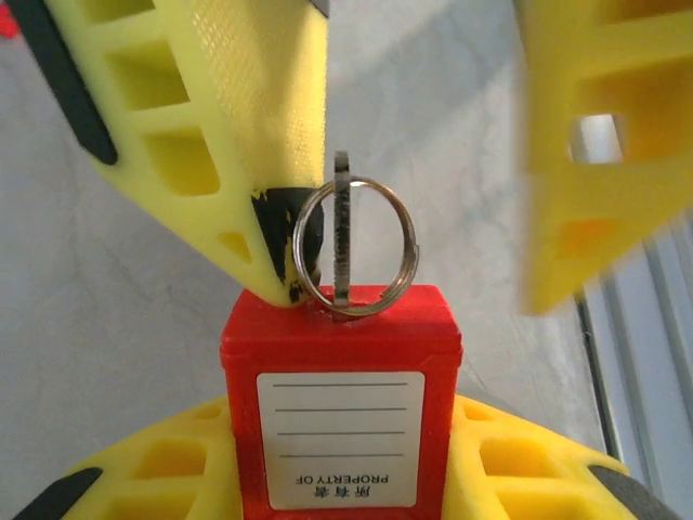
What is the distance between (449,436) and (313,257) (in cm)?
3.8

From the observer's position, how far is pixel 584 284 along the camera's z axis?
0.175 ft

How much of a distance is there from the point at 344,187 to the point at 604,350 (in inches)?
10.33

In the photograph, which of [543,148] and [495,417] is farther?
[495,417]

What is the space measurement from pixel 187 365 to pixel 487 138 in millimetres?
269

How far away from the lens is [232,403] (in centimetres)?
6.8

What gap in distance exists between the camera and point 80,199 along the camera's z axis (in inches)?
13.66

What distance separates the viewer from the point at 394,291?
0.070 metres

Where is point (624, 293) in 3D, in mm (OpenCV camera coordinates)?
(179, 20, 266)

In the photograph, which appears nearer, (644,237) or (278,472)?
(644,237)

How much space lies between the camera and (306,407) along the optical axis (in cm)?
6.8

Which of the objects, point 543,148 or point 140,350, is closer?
point 543,148

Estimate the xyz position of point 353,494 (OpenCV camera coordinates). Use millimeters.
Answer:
(2, 35, 63)

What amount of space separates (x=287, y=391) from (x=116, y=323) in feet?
0.972

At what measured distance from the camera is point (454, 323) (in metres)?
0.068

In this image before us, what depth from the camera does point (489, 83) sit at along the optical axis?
315 millimetres

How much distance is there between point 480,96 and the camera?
31.3 cm

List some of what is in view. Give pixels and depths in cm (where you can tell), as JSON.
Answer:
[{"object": "ring", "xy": [408, 247]}, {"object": "metal key", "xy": [342, 233], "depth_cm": 6.7}, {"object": "red padlock", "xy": [341, 401], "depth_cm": 6.8}]
